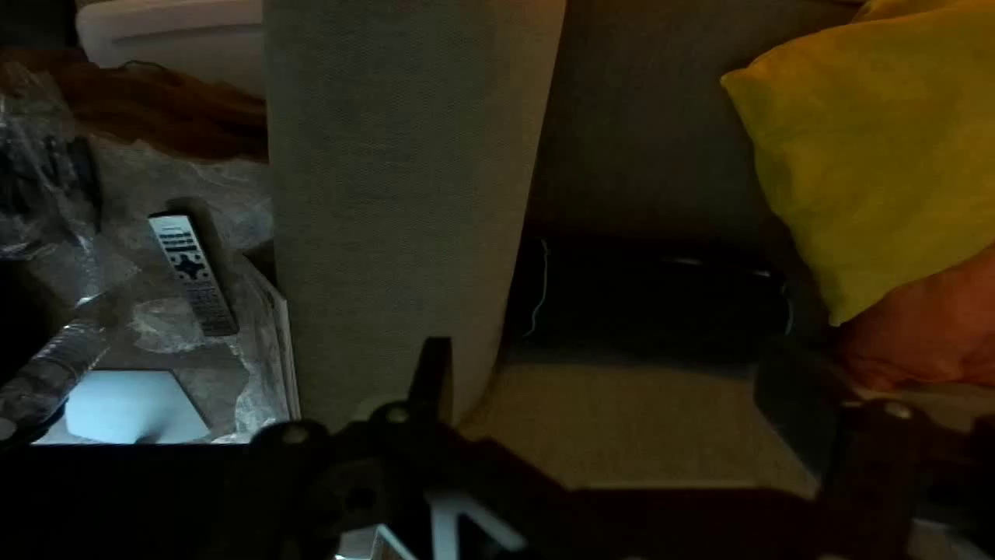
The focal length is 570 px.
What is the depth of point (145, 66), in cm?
83.3
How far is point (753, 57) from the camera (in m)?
0.755
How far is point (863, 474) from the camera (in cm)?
9.0
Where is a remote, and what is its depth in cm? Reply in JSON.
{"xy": [181, 246], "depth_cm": 73.4}
